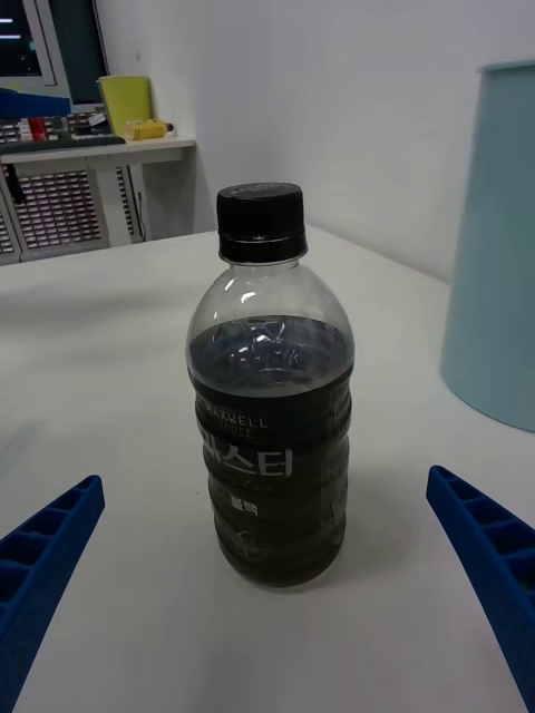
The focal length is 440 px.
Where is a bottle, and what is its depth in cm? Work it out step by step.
Position in the image: (271, 425)
Opposite edges: (192, 384), (349, 384)
Size in pixels = 349 − 192 = 157 px
Real size ≈ 6.1 cm
Depth = focal length × real size / size in pixels = 440 × 6.1 / 157 = 17.1 cm
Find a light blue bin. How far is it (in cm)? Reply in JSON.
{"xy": [502, 245], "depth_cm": 27.2}
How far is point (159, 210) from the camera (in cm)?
234.3
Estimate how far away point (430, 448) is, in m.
0.297
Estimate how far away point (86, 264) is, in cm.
69.5
